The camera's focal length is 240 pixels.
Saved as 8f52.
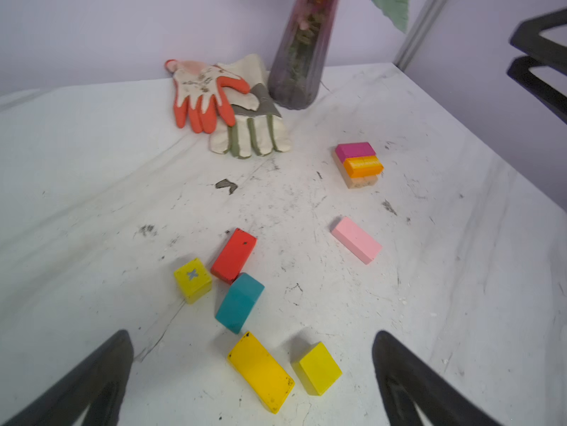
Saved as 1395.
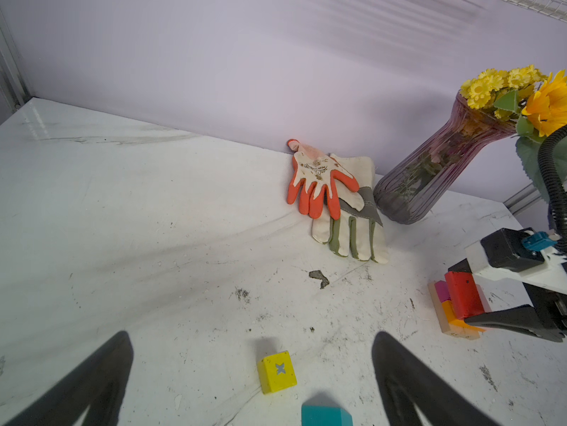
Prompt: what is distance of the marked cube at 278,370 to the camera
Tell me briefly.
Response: Somewhere near 24.9 cm.

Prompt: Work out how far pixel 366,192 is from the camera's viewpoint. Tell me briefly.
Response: 50.2 cm from the camera.

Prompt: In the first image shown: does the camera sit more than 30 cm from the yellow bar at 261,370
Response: no

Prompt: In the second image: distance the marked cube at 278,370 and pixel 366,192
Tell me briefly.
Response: ~35.7 cm

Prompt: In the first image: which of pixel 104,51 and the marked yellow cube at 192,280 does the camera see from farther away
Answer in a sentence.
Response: It would be pixel 104,51.

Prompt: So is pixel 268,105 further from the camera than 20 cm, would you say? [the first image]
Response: yes

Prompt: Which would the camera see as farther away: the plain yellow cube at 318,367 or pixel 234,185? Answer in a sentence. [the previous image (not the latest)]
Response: It's pixel 234,185.

